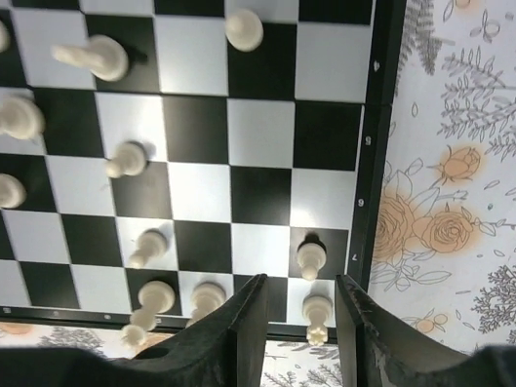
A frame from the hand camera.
Input: Suppose a hand passes sideways just in front of the lens, blocking the white pawn at [244, 25] earlier than the cream-white pawn at [129, 162]. From which side, right or left, did it enter?
Output: Right
Input: A cursor meant for the white pawn at [244, 25] was placed on the cream-white pawn at [129, 162] by mistake. Which direction, as seen in this photo, corrects it: right or left?
Output: Right
Input: If the items were listed from top to bottom as they appear in the image, would the cream-white pawn at [129, 162] come after the white pawn at [244, 25]?
Output: Yes
